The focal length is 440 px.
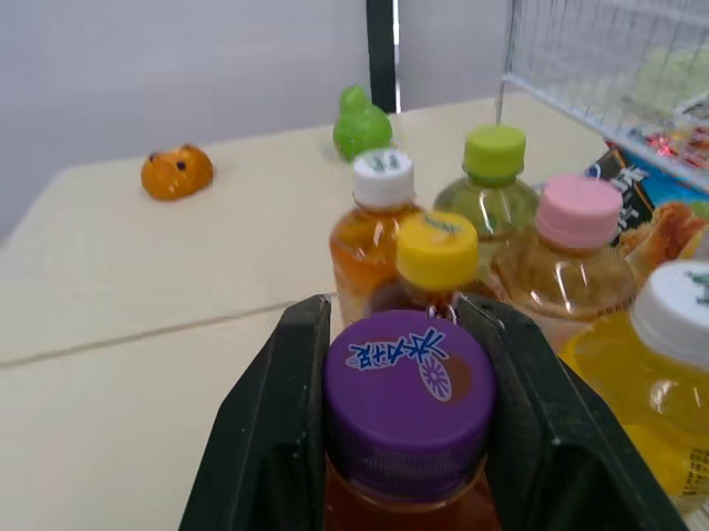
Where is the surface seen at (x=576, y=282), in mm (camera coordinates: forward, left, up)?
(173, -89, -7)

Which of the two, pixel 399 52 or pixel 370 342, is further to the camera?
pixel 399 52

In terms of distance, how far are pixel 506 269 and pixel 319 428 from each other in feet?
0.49

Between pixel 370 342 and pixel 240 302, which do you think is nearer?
pixel 370 342

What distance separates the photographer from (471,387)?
0.233 feet

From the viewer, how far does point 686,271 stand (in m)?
0.12

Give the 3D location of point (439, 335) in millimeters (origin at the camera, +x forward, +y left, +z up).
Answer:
(80, -16, -13)

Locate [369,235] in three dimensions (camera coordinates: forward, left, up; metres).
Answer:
(0.213, -0.007, 0.015)

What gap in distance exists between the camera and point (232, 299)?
1.179ft

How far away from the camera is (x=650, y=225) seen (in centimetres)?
25.1

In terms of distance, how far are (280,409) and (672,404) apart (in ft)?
0.41

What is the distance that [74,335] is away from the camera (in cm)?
34.0

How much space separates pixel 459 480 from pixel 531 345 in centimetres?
2.5

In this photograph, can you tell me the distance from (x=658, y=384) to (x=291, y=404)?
118 mm

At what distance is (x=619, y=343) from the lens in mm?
135

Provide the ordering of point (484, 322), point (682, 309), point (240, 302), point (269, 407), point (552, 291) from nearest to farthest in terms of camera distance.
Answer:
point (269, 407) < point (484, 322) < point (682, 309) < point (552, 291) < point (240, 302)

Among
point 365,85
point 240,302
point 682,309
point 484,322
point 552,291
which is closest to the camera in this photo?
point 484,322

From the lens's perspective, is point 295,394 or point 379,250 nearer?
point 295,394

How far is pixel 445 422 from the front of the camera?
0.07 m

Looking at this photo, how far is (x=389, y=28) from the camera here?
2.368 feet

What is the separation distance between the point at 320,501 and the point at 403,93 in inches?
31.61

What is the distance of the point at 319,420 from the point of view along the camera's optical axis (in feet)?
0.22
